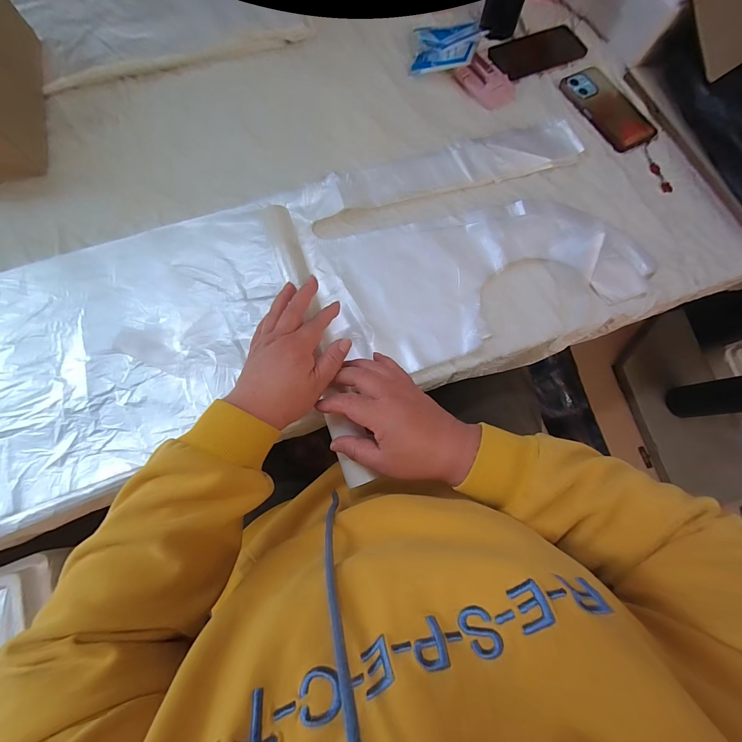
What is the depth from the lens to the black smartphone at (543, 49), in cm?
55.9
